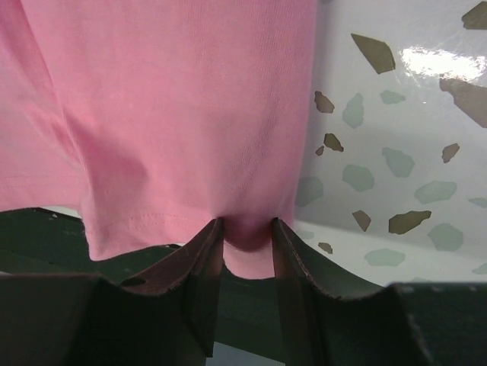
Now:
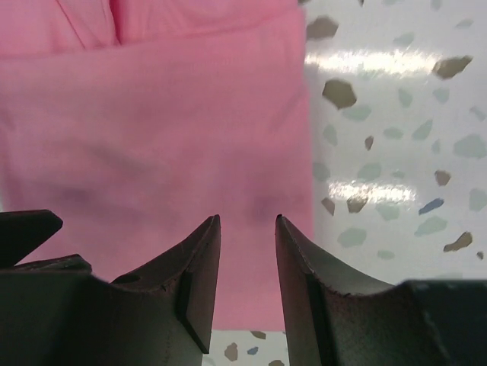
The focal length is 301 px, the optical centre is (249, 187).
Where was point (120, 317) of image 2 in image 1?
on the gripper
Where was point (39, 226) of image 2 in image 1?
moved
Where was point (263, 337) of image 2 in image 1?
out of view
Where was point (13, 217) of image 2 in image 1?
moved
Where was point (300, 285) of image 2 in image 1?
on the gripper
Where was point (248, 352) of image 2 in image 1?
out of view
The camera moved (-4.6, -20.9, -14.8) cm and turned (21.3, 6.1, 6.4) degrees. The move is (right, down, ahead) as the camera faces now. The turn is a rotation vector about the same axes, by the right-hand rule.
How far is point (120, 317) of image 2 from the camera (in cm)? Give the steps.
In image 1: it moves with the camera, so can't triangulate
Estimated depth ≈ 4.4 cm
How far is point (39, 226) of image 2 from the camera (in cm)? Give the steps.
In image 1: it moved, so can't triangulate
Estimated depth ≈ 16.0 cm
